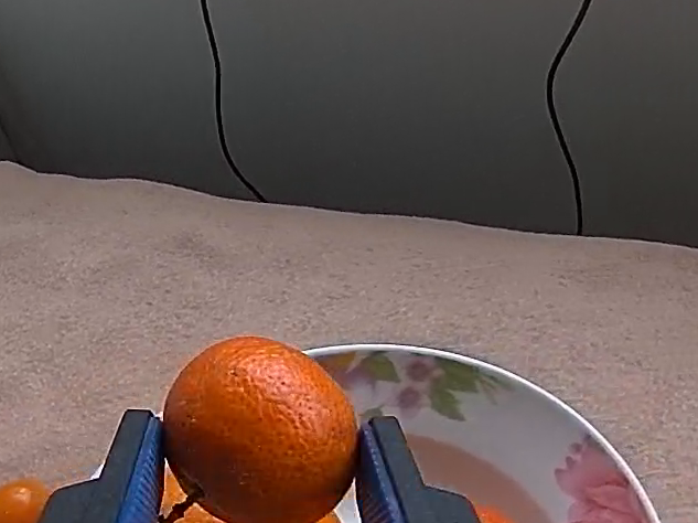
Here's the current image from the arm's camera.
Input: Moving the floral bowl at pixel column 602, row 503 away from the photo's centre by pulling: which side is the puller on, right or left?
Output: right
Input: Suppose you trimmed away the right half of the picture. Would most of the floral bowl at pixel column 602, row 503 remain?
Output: no
